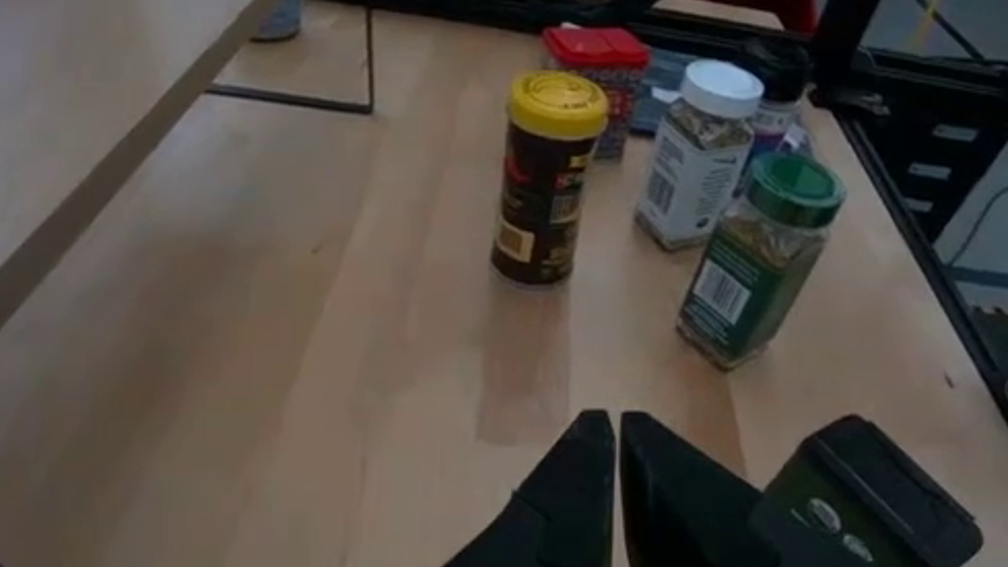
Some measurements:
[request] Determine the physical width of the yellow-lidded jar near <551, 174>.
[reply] To grasp the yellow-lidded jar near <551, 174>, the gripper must open about 4.1 centimeters.
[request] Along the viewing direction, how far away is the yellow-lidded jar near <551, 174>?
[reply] The distance between the lens and the yellow-lidded jar near <551, 174> is 33.2 centimeters.
